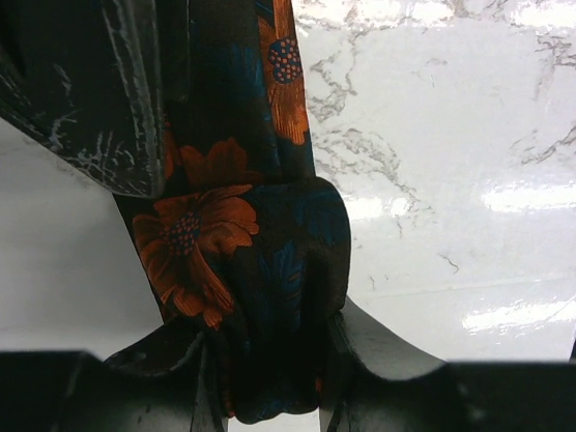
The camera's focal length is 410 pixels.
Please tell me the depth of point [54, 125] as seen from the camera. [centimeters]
Roughly 7.9 cm from the viewpoint.
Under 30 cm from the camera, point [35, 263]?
Yep.
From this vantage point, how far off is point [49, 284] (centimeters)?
14.6 cm.
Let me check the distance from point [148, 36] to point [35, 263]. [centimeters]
About 11.1 cm apart.
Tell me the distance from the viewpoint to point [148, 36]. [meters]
Approximately 0.068 m.
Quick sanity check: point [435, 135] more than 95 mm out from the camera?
Yep.
